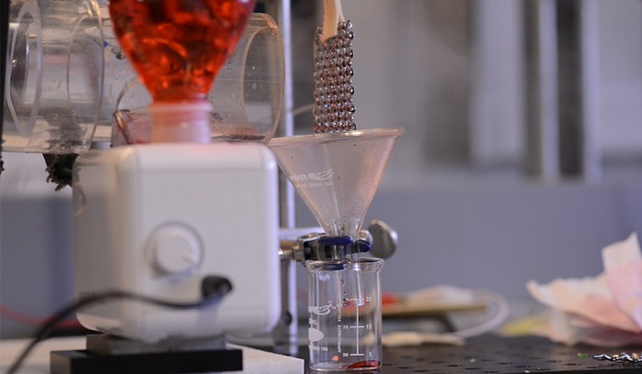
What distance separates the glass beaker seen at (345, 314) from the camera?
67.0 cm
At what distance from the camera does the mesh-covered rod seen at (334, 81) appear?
68.6 cm
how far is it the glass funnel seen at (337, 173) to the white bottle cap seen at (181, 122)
11.1 cm
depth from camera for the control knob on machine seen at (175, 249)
54.5 cm
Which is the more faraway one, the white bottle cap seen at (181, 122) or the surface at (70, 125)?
the surface at (70, 125)
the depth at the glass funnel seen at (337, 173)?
66.2 cm
